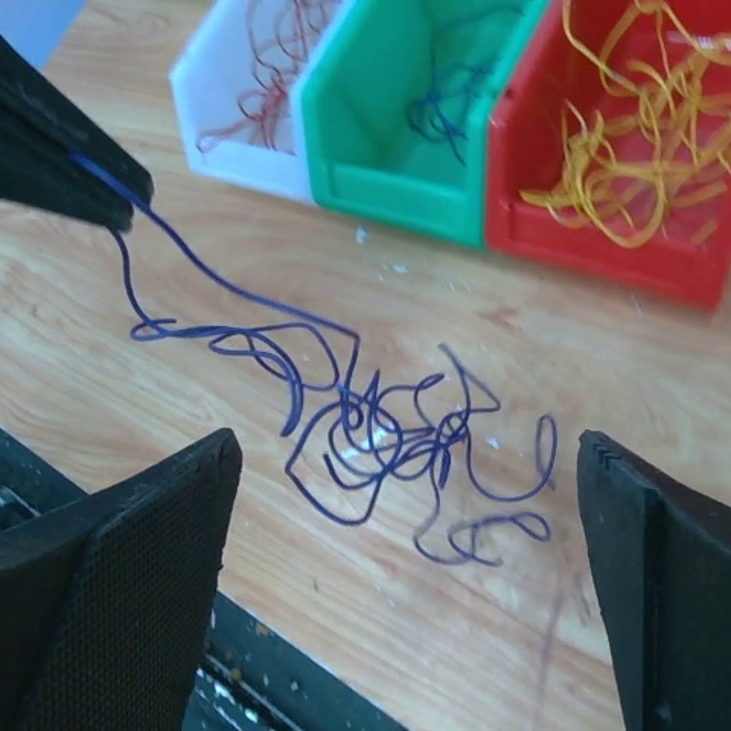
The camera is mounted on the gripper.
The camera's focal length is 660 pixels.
Give the along-axis distance from the fingertip plane to the small white plastic bin at pixel (210, 76).
Options: 71.2 centimeters | 34.5 centimeters
Answer: 34.5 centimeters
distance left right from fingers to the small white plastic bin at pixel (210, 76)?
Options: right: 14.6 centimeters | left: 14.6 centimeters
Answer: left: 14.6 centimeters
What side-to-side motion aligns the claw with the red plastic bin at pixel (676, 267)?
Options: left: 11.2 centimeters | right: 11.2 centimeters
Answer: right: 11.2 centimeters
How far forward is the red plastic bin at pixel (676, 267), measured from the fingertips along where the gripper points?
Options: 27.0 centimeters | 13.7 centimeters | 53.4 centimeters | 105.7 centimeters
Answer: 13.7 centimeters
10 centimeters forward along the gripper axis — would that still leave it short of the green plastic bin at pixel (395, 178)?
Options: No | Yes
Answer: Yes
Looking at the image, is the green plastic bin at pixel (395, 178) situated on the gripper's left or right?
Options: right | left
Answer: left
